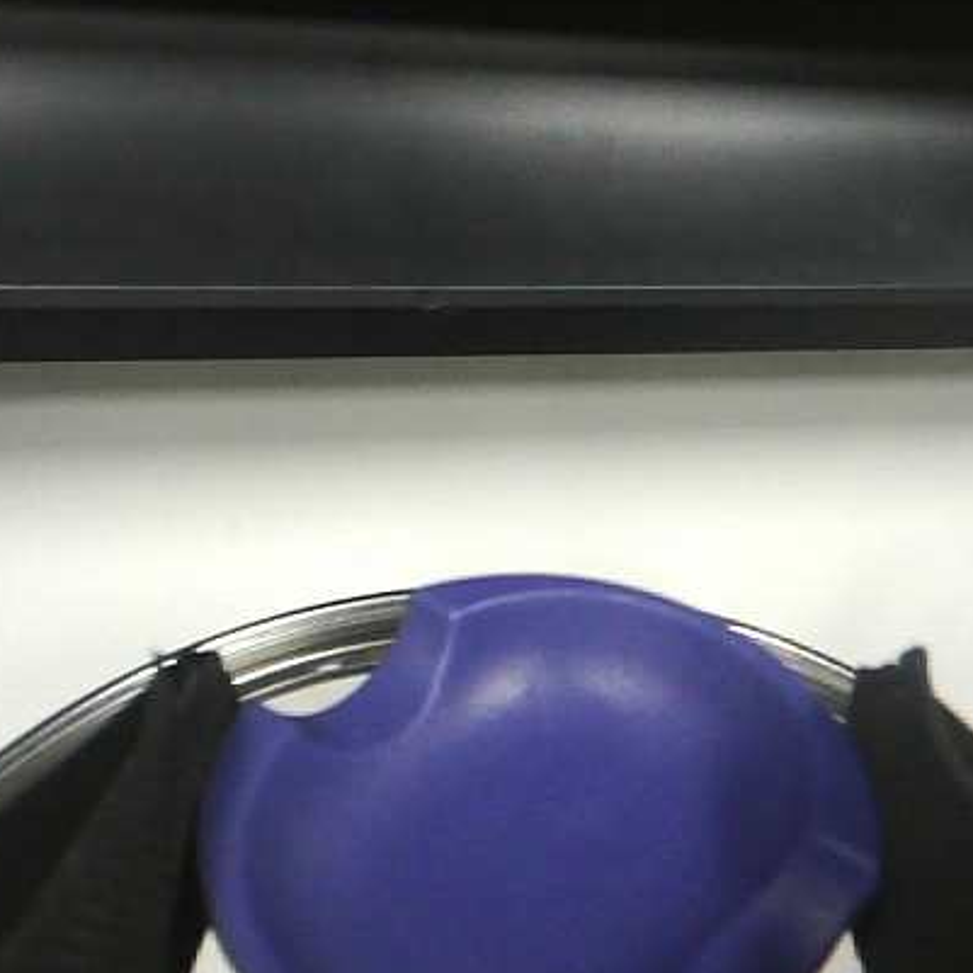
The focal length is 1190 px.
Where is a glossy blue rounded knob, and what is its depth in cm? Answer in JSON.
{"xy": [581, 816], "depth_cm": 10.8}
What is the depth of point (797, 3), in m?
0.409
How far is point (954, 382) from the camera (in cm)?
48.0
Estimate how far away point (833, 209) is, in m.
0.406
